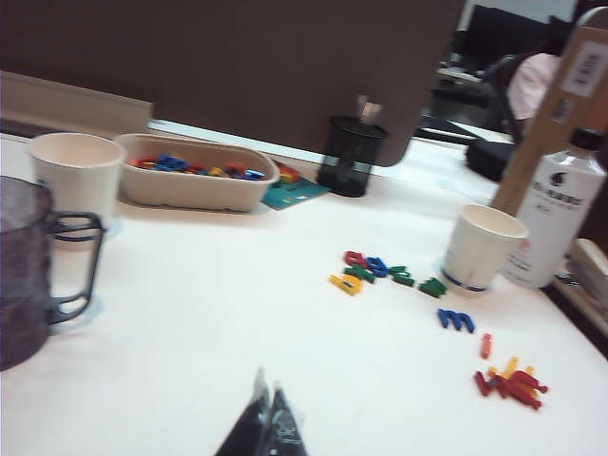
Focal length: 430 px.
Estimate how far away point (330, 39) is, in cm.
64.0
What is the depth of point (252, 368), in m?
0.312
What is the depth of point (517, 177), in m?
0.619
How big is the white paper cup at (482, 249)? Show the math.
Real span ≈ 10.0 cm
Endpoints: (465, 292), (499, 211)
Span in the image = √((499 - 465)² + (292 - 211)²) = 88 px
